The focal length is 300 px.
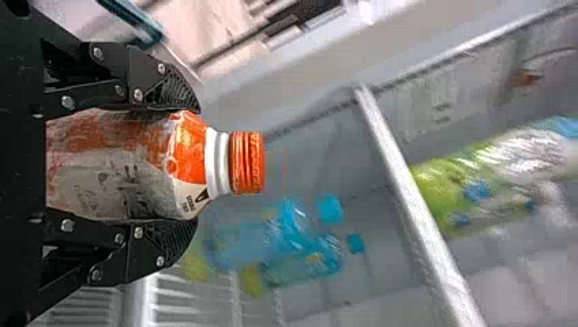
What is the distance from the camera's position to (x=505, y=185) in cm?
25.7

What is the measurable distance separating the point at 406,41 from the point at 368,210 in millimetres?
382

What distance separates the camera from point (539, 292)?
17.42 inches

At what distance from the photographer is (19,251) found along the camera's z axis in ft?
0.261

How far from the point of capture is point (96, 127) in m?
0.154

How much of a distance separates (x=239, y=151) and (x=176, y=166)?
34 mm

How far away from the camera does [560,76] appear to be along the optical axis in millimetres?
398

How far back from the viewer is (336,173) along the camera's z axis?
1.709ft

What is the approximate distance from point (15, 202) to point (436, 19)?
1.170 feet

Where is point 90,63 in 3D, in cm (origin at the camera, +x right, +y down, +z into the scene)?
(-7.9, -3.9, 11.4)

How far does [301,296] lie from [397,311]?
18.5 centimetres

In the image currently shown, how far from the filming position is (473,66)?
361 millimetres

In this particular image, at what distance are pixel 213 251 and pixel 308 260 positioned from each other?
156 mm

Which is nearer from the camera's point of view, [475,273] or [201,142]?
[201,142]

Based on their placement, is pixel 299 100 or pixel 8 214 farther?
pixel 299 100

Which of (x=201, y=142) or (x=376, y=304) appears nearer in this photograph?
(x=201, y=142)

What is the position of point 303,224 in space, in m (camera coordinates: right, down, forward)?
(0.011, 0.069, 0.330)

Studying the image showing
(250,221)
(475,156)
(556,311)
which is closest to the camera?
(475,156)

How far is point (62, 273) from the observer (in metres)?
0.103

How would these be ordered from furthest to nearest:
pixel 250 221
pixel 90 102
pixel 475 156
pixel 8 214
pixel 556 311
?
pixel 556 311
pixel 250 221
pixel 475 156
pixel 90 102
pixel 8 214

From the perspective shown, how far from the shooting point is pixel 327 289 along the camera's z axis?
1.917 ft

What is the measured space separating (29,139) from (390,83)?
35.0cm

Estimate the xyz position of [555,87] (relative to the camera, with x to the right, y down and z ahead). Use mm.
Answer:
(368, -105, 413)
